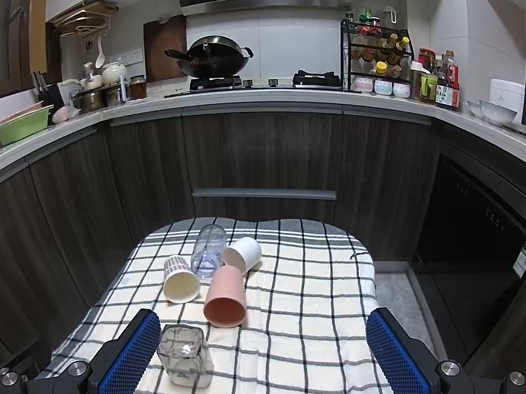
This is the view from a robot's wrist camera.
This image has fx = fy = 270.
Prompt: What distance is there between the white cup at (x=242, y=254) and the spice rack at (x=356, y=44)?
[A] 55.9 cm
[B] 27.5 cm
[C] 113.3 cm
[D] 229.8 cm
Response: C

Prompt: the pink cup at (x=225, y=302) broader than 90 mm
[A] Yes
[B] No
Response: B

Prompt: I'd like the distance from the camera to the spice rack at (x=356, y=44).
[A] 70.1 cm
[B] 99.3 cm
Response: B

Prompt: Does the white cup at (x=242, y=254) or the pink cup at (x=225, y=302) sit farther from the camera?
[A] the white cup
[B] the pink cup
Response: A

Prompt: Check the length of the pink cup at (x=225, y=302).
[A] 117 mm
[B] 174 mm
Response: A

